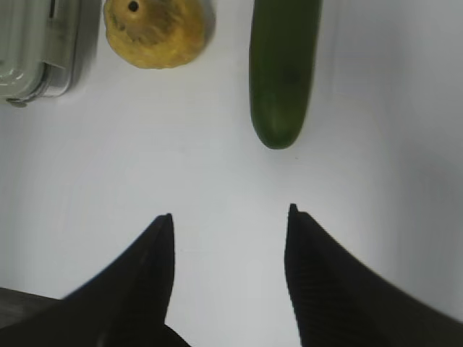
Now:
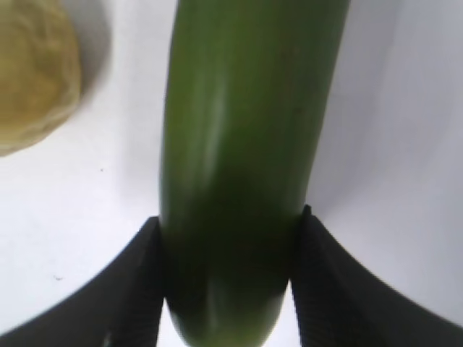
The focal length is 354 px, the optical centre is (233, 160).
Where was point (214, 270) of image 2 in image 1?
[275, 82]
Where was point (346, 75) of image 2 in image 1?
[327, 18]
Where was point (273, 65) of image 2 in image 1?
out of view
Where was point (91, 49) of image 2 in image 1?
[207, 24]
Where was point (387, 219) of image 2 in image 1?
[356, 83]
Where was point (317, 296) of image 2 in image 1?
on the gripper
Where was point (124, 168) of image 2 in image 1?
[222, 80]
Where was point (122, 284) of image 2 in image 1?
on the gripper
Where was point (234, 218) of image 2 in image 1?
[282, 58]
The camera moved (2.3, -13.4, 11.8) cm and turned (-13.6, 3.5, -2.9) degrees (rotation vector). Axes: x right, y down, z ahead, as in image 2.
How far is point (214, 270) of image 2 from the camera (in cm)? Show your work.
In image 1: (275, 82)
Lens distortion: small
With the camera's turn undone = (275, 82) rotated by (13.6, -3.5, 2.9) degrees = (262, -10)
Shift in y = -10 - 270 = -280 px
Pixels from centre = -10 - 160 = -170 px
Depth = (focal length × move down - pixels from centre × move ahead) / shift = (354 × (-13.4) - (-170) × 11.8) / (-280) = (-4743.6 - (-2006)) / (-280) = -2737.6 / (-280) = 9.8 cm
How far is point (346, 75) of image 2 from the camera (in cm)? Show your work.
In image 1: (327, 18)
Lens distortion: small
With the camera's turn undone = (327, 18) rotated by (13.6, -3.5, 2.9) degrees = (325, -83)
Shift in y = -83 - 75 = -158 px
Pixels from centre = -83 - 160 = -243 px
Depth = (focal length × move down - pixels from centre × move ahead) / shift = (354 × (-13.4) - (-243) × 11.8) / (-158) = (-4743.6 - (-2867.4)) / (-158) = -1876.2 / (-158) = 11.9 cm
